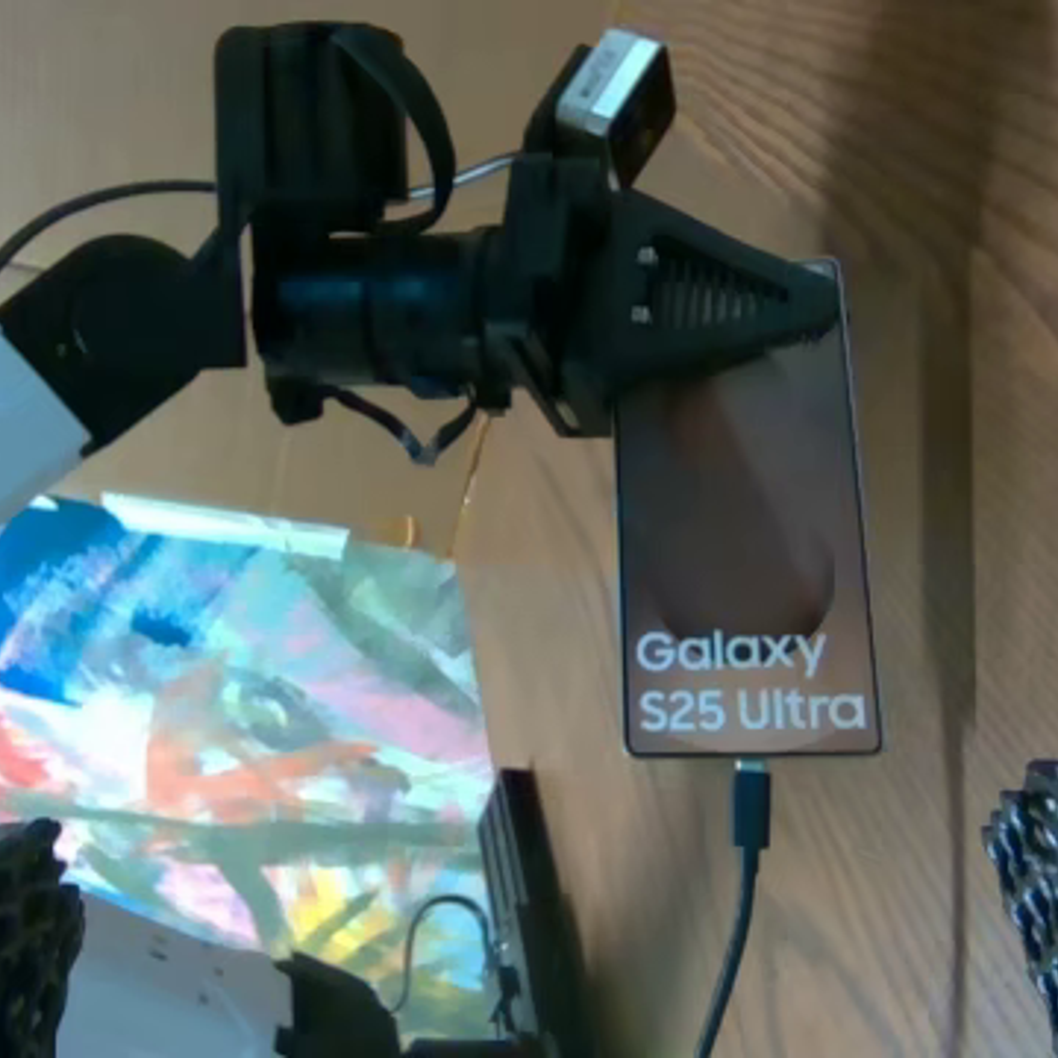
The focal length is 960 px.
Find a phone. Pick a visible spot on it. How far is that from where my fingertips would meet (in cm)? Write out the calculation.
Where the fingertips would meet: at (494, 875), depth: about 9.5 cm
Phone: at (750, 662), depth: about 28.2 cm
Forward = object depth - fingertip depth = 28.2 - 9.5 = 18.7 cm
Right of the fingertips: about 7.5 cm
Down from the fingertips: about 0.6 cm
Straight-line distance = sqrt(forward^2 + right^2 + down^2) = sqrt(18.7^2 + 7.5^2 + 0.6^2) = 20.2 cm
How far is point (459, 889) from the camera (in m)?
1.298
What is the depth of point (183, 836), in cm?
117.6
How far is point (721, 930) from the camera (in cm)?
38.2
